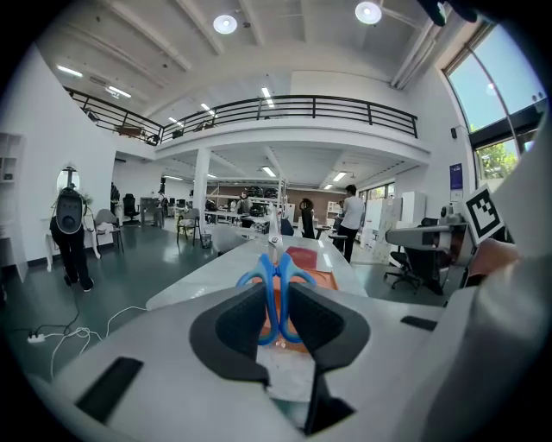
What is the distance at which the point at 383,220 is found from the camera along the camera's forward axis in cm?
309.5

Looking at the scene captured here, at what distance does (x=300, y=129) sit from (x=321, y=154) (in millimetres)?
1395

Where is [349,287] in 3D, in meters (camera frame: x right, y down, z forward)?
(0.299, 0.275, 0.454)

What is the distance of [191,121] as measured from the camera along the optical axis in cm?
318.7

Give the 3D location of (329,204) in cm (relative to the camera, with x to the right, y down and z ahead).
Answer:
(247.6, -70.6, 570.9)

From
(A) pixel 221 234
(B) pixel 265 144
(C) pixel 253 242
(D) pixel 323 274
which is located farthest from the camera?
(B) pixel 265 144

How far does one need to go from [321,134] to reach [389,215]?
2.707 m

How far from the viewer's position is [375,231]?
4034 millimetres

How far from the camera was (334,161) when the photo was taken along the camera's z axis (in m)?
3.765

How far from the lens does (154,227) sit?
3.851 metres

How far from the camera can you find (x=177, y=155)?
3.331 metres

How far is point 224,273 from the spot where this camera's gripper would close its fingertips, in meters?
0.476

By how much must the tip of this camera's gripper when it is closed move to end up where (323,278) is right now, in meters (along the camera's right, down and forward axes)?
(0.146, 0.140, 0.281)

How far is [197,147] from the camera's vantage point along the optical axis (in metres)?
2.910

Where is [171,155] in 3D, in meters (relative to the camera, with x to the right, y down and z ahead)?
(-3.323, -2.022, 3.224)

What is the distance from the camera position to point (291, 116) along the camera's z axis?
2568 mm

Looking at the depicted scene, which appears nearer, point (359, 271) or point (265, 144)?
point (359, 271)

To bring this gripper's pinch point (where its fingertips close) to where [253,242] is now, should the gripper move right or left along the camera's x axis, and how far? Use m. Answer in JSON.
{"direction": "left", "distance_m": 0.182}

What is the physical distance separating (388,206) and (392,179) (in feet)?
3.604

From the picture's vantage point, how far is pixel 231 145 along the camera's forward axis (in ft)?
9.156

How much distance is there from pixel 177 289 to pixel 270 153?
12.533ft

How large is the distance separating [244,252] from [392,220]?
369.1 cm

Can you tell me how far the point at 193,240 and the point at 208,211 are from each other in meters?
0.802

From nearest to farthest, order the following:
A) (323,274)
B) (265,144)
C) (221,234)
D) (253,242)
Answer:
(323,274) → (253,242) → (221,234) → (265,144)

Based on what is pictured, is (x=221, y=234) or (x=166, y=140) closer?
(x=221, y=234)

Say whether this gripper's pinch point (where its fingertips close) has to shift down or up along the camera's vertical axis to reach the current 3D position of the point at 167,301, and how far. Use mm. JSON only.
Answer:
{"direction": "down", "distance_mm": 189}

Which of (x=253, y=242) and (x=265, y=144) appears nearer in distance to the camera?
(x=253, y=242)
